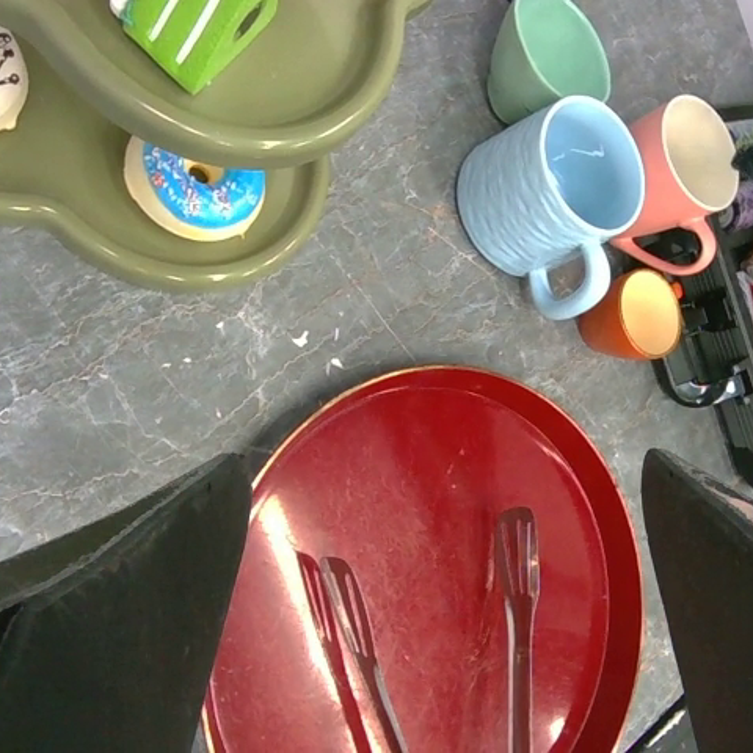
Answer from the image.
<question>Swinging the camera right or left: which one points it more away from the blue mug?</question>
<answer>left</answer>
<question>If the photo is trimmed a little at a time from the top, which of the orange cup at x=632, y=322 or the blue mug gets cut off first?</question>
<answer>the blue mug</answer>
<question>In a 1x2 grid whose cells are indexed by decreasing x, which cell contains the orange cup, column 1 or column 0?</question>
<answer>column 0</answer>
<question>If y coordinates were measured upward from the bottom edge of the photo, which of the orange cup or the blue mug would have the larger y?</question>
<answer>the blue mug</answer>
